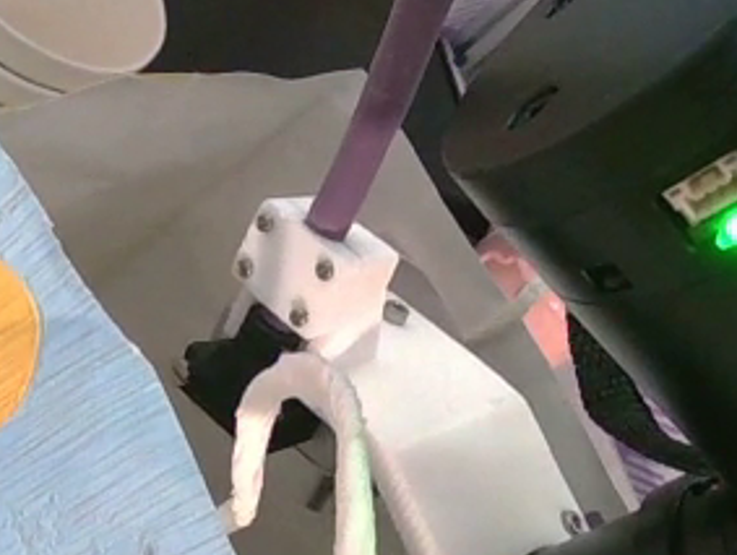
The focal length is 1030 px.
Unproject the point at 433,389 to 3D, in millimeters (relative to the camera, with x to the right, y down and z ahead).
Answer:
(12, 20, 183)

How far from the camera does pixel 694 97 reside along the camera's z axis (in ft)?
0.288

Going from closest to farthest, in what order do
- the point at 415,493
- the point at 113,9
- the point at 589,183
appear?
1. the point at 589,183
2. the point at 415,493
3. the point at 113,9

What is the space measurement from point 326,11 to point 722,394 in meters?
0.567

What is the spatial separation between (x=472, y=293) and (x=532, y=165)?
13.2cm

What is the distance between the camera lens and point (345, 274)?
6.72 inches

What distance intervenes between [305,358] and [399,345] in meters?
0.021

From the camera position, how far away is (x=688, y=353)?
0.102 metres

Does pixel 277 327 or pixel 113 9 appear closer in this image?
pixel 277 327

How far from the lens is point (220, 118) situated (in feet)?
0.722

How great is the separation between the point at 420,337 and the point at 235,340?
0.034 m

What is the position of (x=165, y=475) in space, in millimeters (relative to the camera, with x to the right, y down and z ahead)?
(-27, 27, 136)

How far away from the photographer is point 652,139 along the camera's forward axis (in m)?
0.091

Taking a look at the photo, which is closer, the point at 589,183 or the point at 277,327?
the point at 589,183

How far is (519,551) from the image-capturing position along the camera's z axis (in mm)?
174

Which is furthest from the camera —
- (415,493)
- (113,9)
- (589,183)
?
(113,9)

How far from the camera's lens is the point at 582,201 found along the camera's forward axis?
9.6cm

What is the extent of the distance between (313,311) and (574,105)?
0.083 metres

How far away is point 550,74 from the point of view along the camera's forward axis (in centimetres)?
10.9

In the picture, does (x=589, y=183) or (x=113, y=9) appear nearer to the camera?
(x=589, y=183)

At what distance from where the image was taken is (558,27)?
0.119 meters

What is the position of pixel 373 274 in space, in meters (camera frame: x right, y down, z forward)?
(0.001, 0.000, 0.175)
